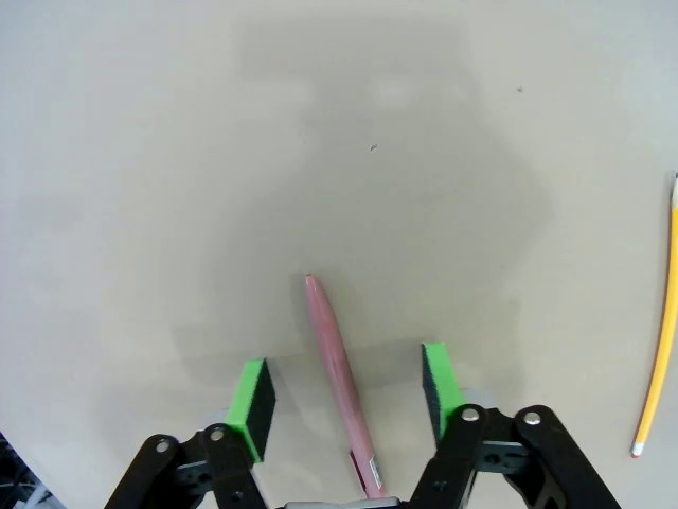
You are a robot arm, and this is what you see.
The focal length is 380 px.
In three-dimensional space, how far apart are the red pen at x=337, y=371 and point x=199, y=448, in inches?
Roughly 2.8 inches.

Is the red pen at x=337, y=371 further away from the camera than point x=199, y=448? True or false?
true

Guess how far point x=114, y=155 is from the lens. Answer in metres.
Roughly 0.132 metres from the viewpoint.

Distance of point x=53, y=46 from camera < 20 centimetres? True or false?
true

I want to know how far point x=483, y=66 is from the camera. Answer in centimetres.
Around 11.5 centimetres.

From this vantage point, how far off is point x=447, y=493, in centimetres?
About 7.3 centimetres.

